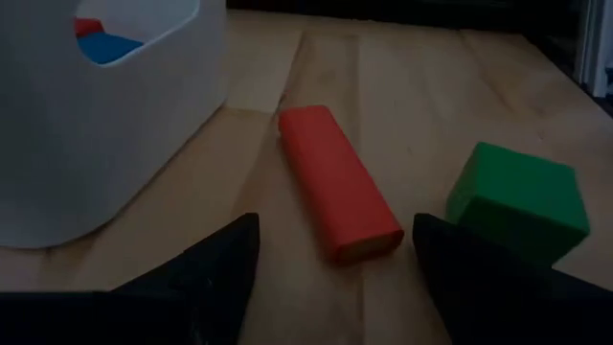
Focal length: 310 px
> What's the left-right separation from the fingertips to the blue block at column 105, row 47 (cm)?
10.3 cm to the left
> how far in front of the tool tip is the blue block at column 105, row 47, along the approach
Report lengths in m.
~0.054 m
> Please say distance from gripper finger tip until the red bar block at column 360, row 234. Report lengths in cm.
~1.3 cm
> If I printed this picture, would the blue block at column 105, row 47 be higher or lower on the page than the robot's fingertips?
higher
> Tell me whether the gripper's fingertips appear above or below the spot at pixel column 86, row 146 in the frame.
below
